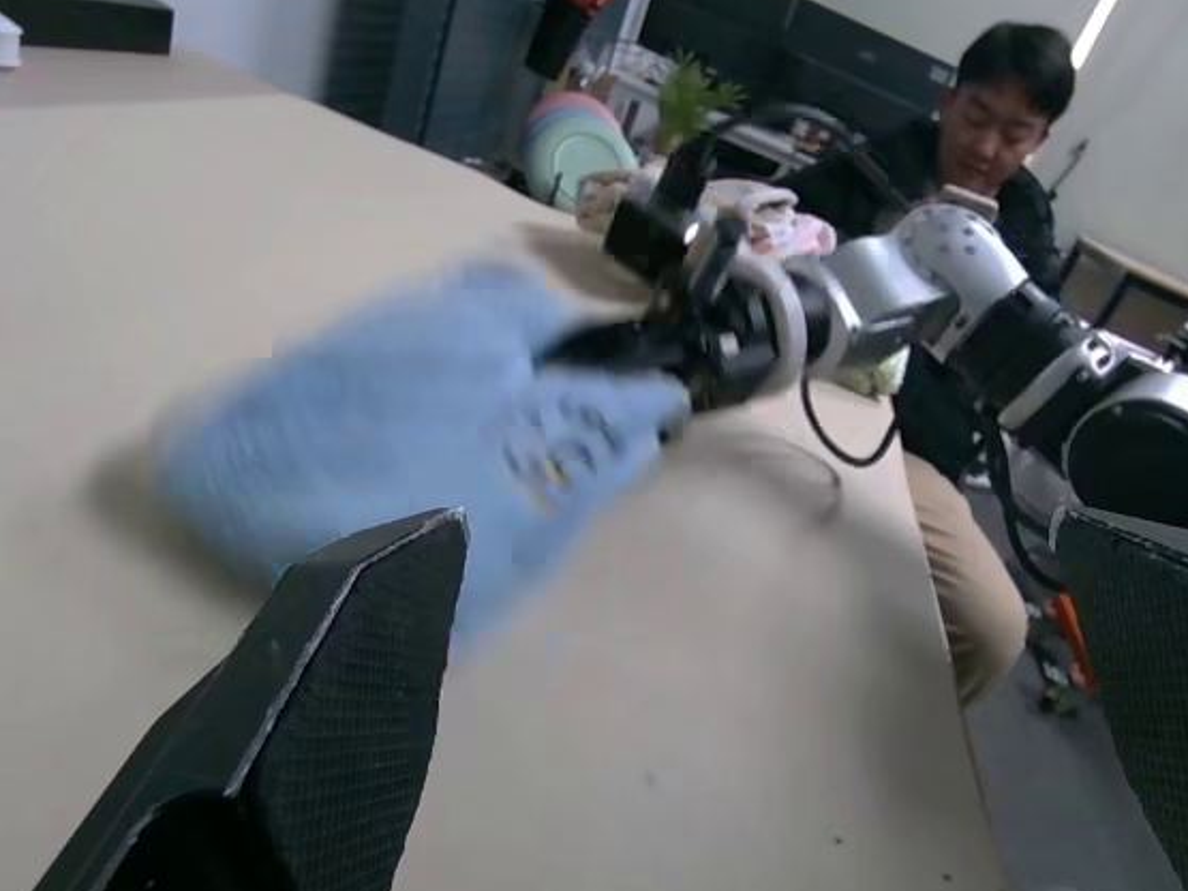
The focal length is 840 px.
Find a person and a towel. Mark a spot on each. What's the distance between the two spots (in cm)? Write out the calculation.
Person: pixel (994, 127), depth ≈ 123.9 cm
Towel: pixel (407, 429), depth ≈ 27.8 cm
Offset across the image ≈ 74.2 cm
Depth offset = 123.9 - 27.8 = 96.1 cm
Straight-line distance = √(offset across the image² + depth offset²) = √(74.2² + 96.1²) = 121.4 cm
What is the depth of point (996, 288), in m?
0.406
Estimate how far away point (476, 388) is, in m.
0.298
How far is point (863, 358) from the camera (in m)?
0.413
